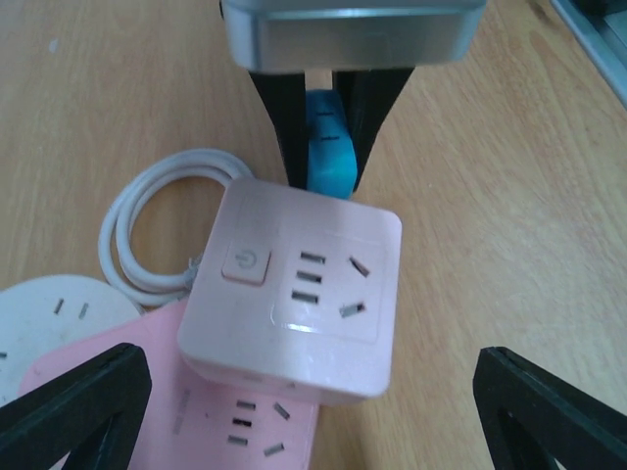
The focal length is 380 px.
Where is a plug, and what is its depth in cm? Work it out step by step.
Position in the image: (290, 312)
Opposite edges: (198, 272), (394, 316)
Size in the image = √((394 − 198)² + (316 − 272)²) = 201 px
Physical size ≈ 5.8 cm
Depth = focal length × physical size / size in the image = 380 × 5.8 / 201 = 11.0 cm
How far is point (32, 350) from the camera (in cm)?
17.4
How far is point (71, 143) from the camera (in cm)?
30.1
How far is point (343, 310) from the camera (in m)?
0.110
